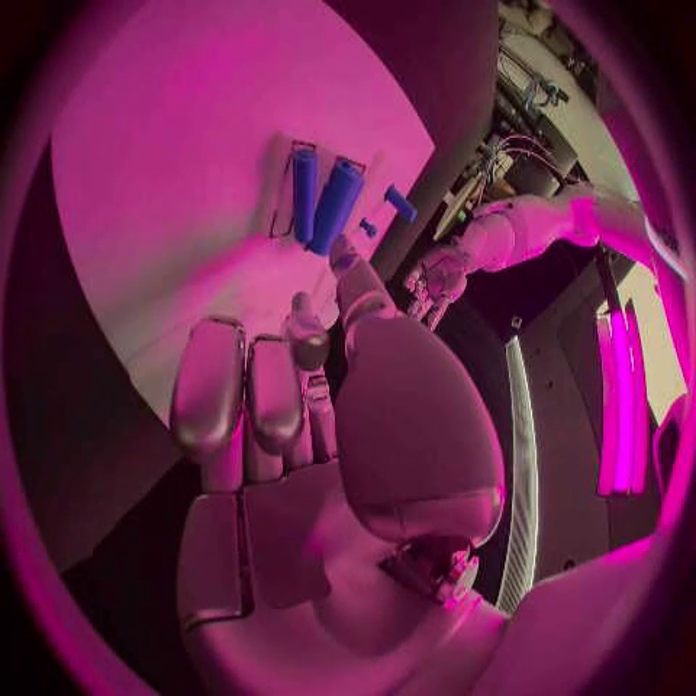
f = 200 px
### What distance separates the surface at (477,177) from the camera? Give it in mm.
Roughly 996 millimeters.

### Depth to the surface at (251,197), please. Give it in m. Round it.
About 0.10 meters from the camera.

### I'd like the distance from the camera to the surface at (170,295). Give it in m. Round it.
Looks like 0.09 meters.

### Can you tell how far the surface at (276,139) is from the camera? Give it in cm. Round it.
The depth is 8 centimeters.

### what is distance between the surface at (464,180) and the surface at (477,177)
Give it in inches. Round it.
My estimate is 5 inches.

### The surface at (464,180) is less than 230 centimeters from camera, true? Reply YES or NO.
YES.

